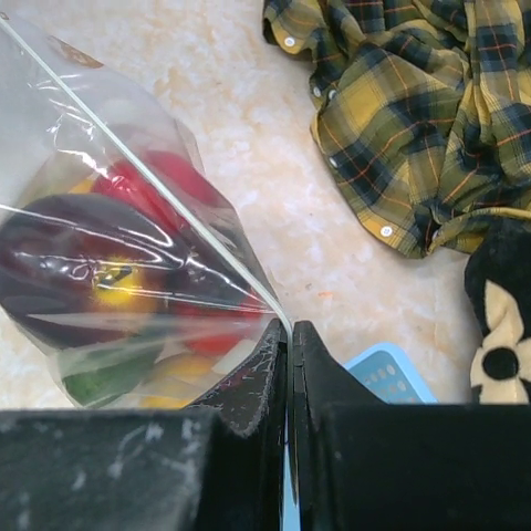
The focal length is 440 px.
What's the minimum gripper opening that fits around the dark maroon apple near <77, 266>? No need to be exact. 7 centimetres
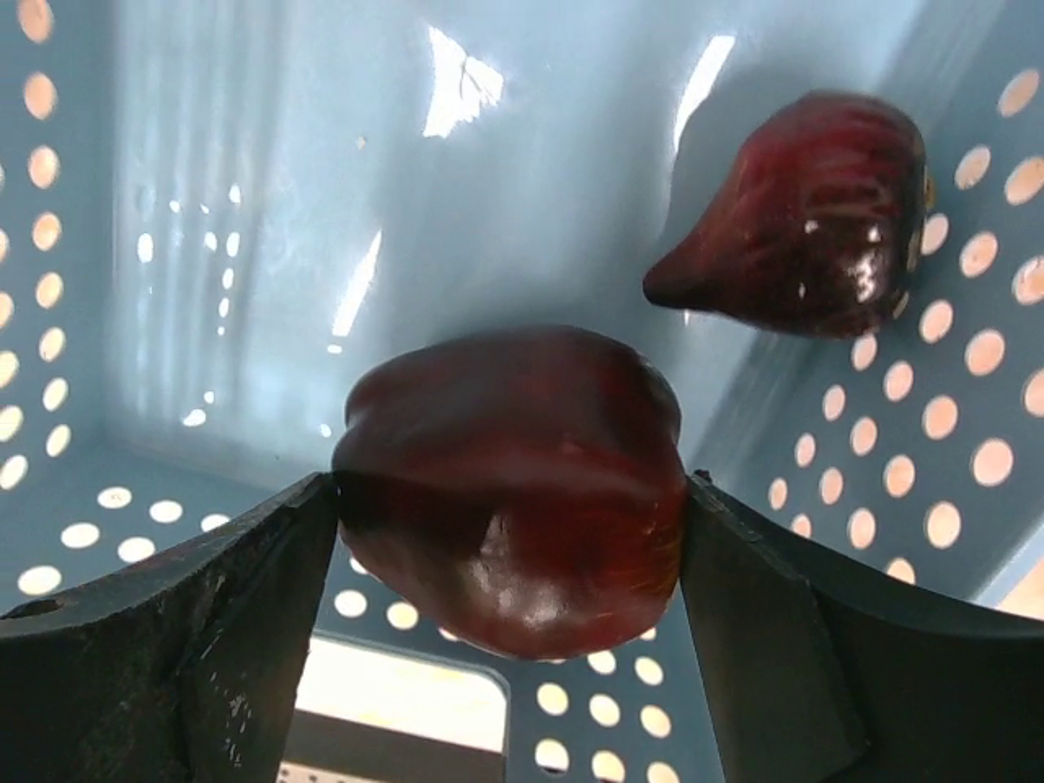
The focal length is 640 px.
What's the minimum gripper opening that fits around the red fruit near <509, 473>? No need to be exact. 7 centimetres
